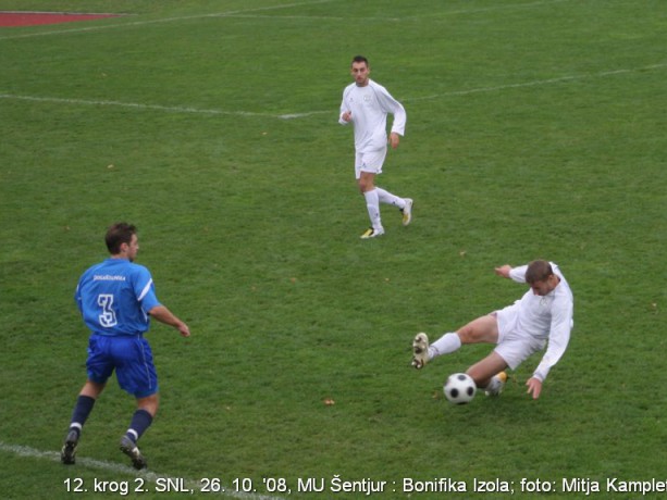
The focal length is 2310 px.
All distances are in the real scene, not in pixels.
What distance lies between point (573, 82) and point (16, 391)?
88.5ft

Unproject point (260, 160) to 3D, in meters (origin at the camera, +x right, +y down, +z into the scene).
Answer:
(-1.23, -1.51, 38.84)

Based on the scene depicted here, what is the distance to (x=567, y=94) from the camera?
149 ft

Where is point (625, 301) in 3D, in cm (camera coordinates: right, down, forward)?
(321, 57, 2540)

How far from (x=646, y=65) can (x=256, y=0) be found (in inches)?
1160

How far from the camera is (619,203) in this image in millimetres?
32257

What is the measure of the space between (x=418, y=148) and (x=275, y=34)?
23.9m

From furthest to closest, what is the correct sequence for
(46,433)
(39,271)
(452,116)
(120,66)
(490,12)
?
(490,12)
(120,66)
(452,116)
(39,271)
(46,433)

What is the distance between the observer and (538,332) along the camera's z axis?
67.5 ft

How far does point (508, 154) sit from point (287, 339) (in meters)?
14.2

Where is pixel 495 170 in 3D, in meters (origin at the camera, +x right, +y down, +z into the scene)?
(2.54, -1.25, 36.16)

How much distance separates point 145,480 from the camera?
60.6ft

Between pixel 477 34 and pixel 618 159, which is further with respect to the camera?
pixel 477 34

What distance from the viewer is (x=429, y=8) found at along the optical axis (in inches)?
2749

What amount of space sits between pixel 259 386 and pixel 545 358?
359cm

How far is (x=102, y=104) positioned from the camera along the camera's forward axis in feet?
156

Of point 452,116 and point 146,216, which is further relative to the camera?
point 452,116

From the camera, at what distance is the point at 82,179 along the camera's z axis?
122 feet

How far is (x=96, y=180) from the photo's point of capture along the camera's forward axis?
3703cm

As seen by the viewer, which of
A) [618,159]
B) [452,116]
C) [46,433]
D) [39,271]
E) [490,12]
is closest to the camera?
[46,433]

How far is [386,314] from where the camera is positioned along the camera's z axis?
25.4m

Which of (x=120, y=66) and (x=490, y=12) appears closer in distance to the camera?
(x=120, y=66)

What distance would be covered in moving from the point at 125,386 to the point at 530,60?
34.3 meters
